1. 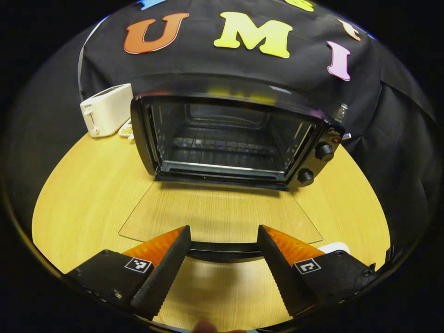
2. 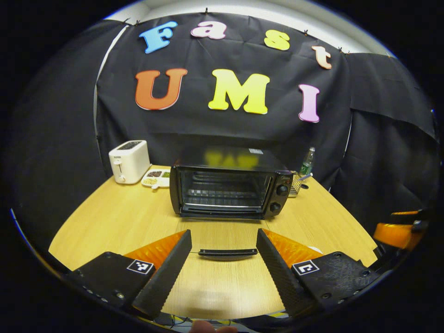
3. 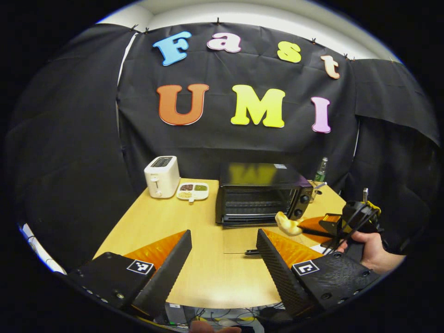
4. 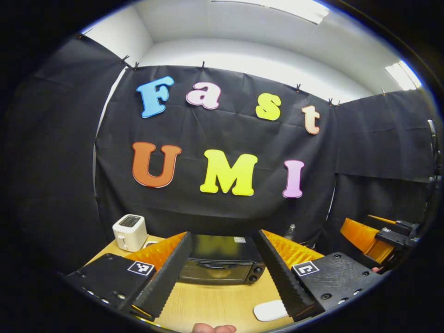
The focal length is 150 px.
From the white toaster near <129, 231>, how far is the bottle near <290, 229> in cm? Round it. 78
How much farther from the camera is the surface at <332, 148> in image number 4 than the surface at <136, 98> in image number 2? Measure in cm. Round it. 27
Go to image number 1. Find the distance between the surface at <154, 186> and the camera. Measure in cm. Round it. 26
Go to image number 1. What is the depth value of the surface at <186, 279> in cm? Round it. 14
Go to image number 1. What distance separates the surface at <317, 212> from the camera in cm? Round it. 24
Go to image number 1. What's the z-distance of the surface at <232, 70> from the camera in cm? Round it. 46
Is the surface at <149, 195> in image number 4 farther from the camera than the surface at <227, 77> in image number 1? Yes.
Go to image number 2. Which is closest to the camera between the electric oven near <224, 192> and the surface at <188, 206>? surface at <188, 206>
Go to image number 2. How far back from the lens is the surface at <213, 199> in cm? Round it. 44
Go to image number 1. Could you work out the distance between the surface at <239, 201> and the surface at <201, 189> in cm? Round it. 7
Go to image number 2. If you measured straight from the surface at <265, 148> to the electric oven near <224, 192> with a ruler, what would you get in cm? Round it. 46
